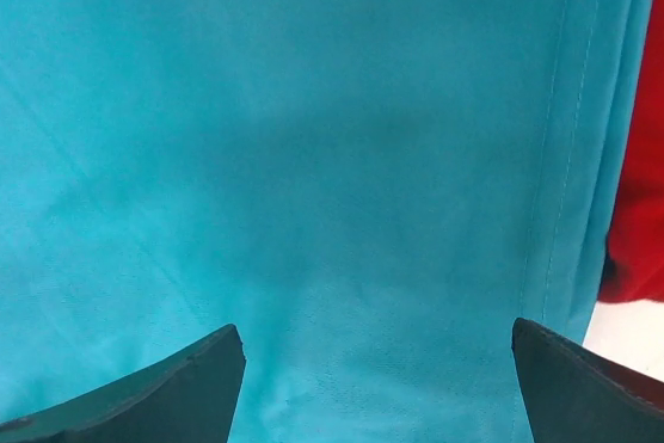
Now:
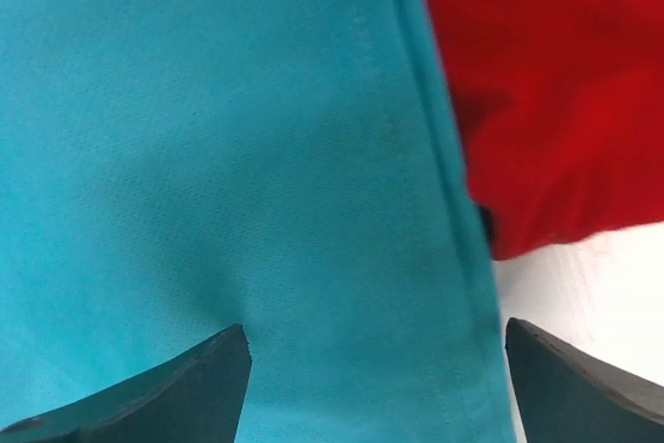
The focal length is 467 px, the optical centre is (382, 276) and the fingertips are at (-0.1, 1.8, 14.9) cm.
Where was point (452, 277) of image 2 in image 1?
[563, 307]
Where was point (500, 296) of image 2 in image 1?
[591, 332]
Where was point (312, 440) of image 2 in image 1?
[392, 412]
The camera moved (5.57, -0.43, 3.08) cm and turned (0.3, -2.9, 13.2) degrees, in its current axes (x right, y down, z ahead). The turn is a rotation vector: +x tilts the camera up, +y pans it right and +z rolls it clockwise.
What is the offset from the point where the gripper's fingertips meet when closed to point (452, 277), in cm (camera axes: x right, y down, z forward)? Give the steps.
In image 1: (563, 307)
Lens distortion: small
Corrected for the turn = (563, 307) rotated by (-0.3, 2.9, -13.2) degrees = (593, 264)
Parallax in x = 593 − 452 = 141 px
Pixels from centre = 593 − 382 = 211 px
Depth = (focal length × move right − pixels from centre × move ahead) / parallax = (467 × 5.57 − 211 × 3.08) / 141 = (2601.19 − 649.88) / 141 = 1951.31 / 141 = 13.8 cm
Right of the camera = (x − centre x) × depth / focal length = (452 − 382) × 13.8 / 467 = 2.1 cm
Down from the camera = (y − centre y) × depth / focal length = (277 − 276) × 13.8 / 467 = 0.0 cm
Offset = (right, down, depth) − fingertips = (2.1, 0.0, 13.8) − (-0.1, 1.8, 14.9) = (2.2, -1.8, -1.1) cm
Between the fingers? no
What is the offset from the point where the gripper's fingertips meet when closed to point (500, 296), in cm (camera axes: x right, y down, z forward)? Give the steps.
In image 1: (591, 332)
Lens distortion: small
Corrected for the turn = (591, 332) rotated by (-0.3, 2.9, -13.2) degrees = (628, 283)
Parallax in x = 628 − 500 = 128 px
Pixels from centre = 628 − 382 = 246 px
Depth = (focal length × move right − pixels from centre × move ahead) / parallax = (467 × 5.57 − 246 × 3.08) / 128 = (2601.19 − 757.68) / 128 = 1843.51 / 128 = 14.4 cm
Right of the camera = (x − centre x) × depth / focal length = (500 − 382) × 14.4 / 467 = 3.6 cm
Down from the camera = (y − centre y) × depth / focal length = (296 − 276) × 14.4 / 467 = 0.6 cm
Offset = (right, down, depth) − fingertips = (3.6, 0.6, 14.4) − (-0.1, 1.8, 14.9) = (3.7, -1.2, -0.5) cm
Between the fingers? maybe
